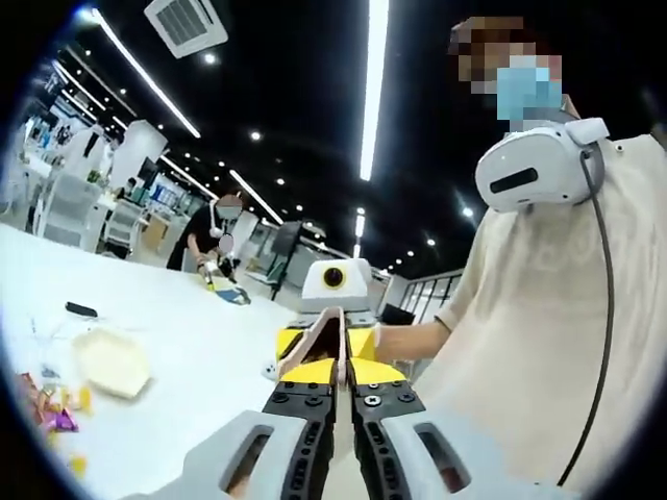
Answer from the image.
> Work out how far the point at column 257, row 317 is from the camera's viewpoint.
49.2 inches.
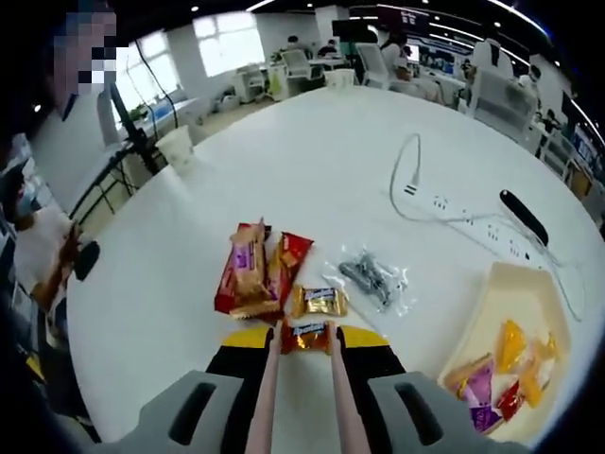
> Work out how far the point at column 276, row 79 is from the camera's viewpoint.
107.4 inches.
